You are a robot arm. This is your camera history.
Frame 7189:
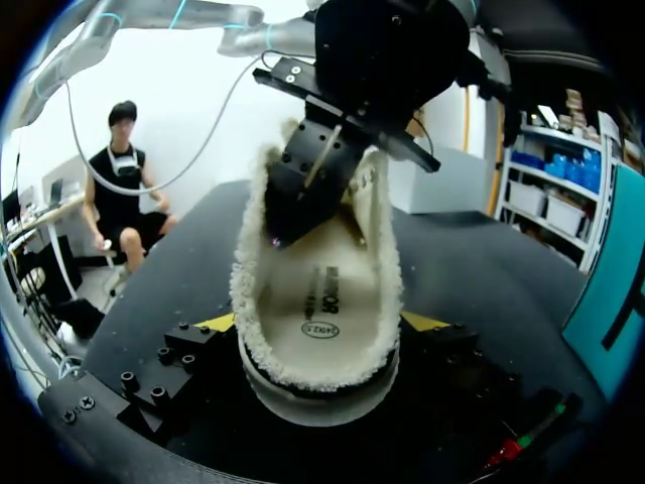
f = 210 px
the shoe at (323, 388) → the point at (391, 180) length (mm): 403
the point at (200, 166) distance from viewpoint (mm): 1304
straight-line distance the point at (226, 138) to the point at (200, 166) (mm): 282
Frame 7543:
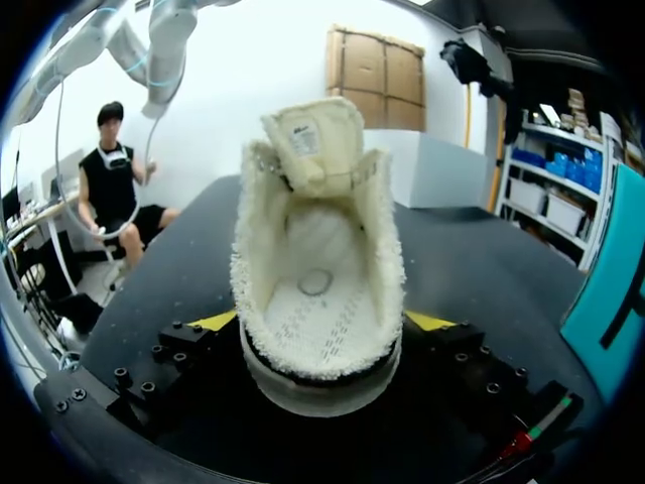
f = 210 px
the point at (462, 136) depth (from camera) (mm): 1602
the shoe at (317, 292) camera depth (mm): 126
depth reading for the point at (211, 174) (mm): 1352
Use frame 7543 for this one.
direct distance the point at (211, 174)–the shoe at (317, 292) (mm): 1552
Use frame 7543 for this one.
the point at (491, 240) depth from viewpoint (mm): 260
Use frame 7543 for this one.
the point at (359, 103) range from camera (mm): 1257
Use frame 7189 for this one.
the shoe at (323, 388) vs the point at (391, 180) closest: shoe at (323, 388)
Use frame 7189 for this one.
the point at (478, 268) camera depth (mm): 194
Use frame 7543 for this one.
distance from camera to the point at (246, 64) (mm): 1055
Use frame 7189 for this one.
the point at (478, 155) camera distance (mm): 1562
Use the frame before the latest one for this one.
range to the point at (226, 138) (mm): 1273
